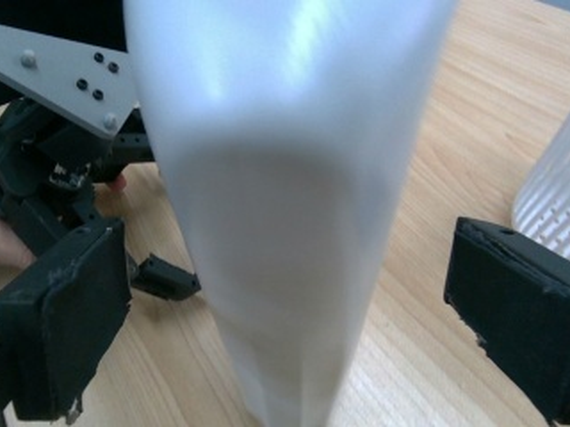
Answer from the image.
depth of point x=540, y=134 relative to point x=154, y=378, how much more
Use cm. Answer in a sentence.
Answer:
The additional distance from the camera to point x=540, y=134, beyond point x=154, y=378, is 10.9 cm.
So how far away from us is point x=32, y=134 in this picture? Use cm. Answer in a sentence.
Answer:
Looking through the camera, point x=32, y=134 is about 16.6 cm away.
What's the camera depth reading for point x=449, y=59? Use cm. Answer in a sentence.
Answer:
From the lens, point x=449, y=59 is about 38.1 cm away.
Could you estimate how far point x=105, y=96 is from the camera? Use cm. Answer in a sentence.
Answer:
The distance between the camera and point x=105, y=96 comes out to 16.2 cm.
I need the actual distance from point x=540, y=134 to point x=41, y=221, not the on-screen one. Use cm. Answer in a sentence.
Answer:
The direct distance between point x=540, y=134 and point x=41, y=221 works out to 34.6 cm.
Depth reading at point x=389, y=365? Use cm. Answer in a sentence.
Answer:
The range from the camera to point x=389, y=365 is 20.7 cm.
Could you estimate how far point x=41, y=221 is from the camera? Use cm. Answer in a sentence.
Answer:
The depth of point x=41, y=221 is 17.4 cm.
